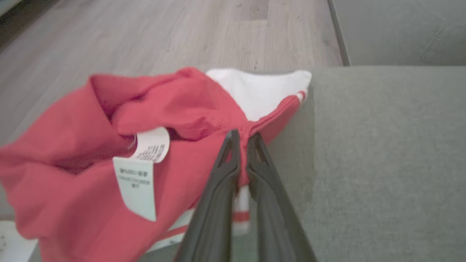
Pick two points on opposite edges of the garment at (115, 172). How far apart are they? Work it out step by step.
True size ~ 22.3 cm
Edge pixels: (35, 238), (239, 71)
Size in the image = sqrt((239 - 35)**2 + (238 - 71)**2) = 264 px
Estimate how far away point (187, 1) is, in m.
1.163
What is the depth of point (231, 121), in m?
0.171
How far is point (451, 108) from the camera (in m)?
0.185
